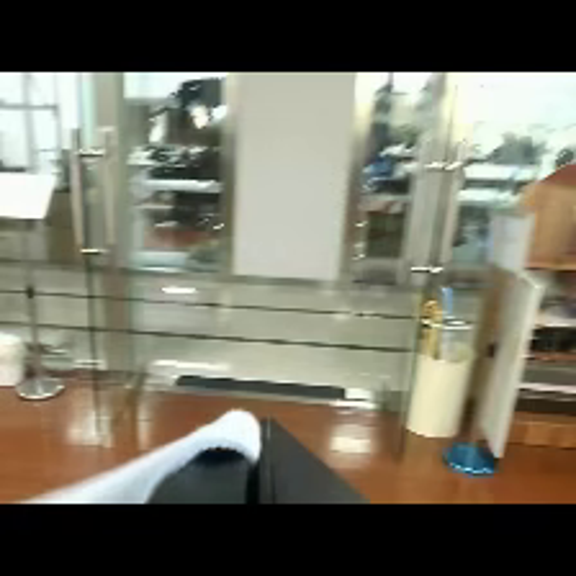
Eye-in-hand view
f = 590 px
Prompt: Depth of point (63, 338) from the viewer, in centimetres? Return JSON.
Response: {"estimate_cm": 150.8}

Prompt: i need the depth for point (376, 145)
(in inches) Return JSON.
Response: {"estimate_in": 52.7}

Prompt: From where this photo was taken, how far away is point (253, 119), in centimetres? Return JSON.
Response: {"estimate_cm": 137.4}

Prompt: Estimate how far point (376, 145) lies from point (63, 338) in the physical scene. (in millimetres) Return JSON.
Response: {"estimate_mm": 901}

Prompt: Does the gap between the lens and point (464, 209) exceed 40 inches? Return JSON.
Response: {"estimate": true}

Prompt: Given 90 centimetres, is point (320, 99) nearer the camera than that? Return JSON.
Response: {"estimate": false}

